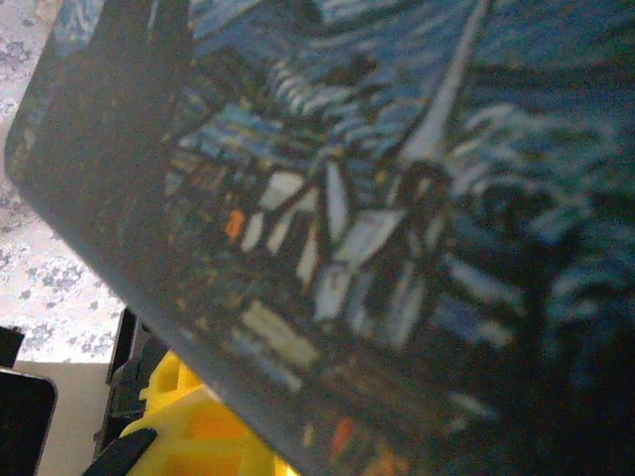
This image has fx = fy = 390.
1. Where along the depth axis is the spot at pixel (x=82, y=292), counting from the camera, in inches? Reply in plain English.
The z-distance from the camera to the spot at pixel (x=82, y=292) is 22.1 in.
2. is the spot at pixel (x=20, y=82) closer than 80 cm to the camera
yes
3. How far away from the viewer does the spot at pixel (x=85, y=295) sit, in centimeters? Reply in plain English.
The estimated depth of the spot at pixel (x=85, y=295) from the camera is 56.4 cm.
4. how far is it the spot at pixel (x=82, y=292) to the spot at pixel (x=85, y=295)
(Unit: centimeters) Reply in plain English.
The spot at pixel (x=85, y=295) lies at a distance from the spot at pixel (x=82, y=292) of about 0.6 cm.
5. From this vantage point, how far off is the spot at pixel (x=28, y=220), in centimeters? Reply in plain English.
Measured from the camera, the spot at pixel (x=28, y=220) is 50.8 cm away.
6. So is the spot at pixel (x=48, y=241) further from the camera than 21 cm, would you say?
yes
